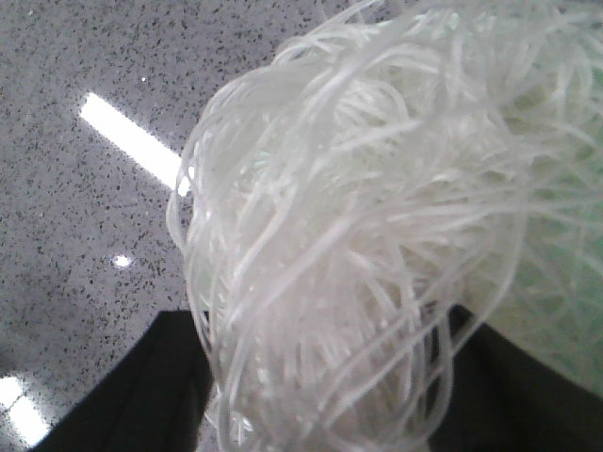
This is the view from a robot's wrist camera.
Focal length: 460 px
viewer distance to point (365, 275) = 105 millimetres.
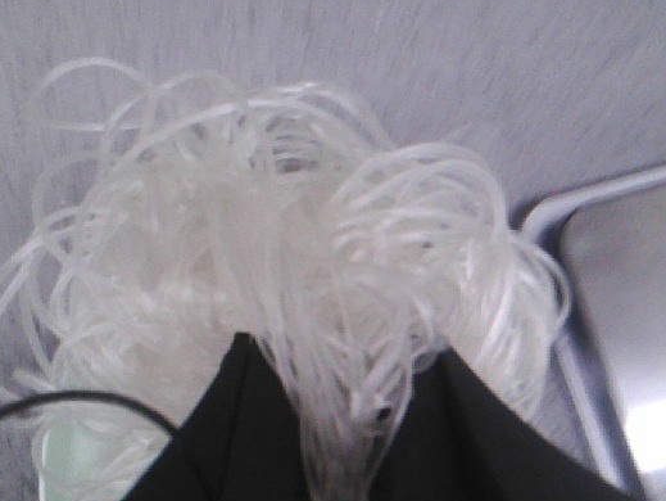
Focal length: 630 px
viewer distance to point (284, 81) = 318 millimetres.
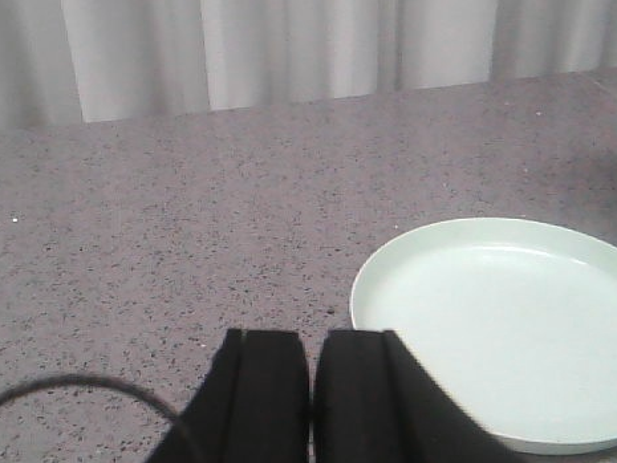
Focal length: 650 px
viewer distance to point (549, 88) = 716 millimetres.
